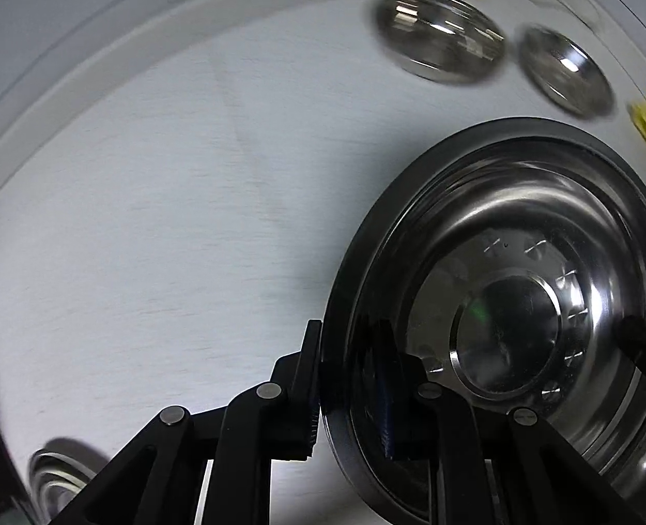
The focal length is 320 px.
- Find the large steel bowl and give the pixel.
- <525, 273>
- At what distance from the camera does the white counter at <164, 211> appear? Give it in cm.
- Around 21.8 cm
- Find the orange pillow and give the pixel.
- No orange pillow visible
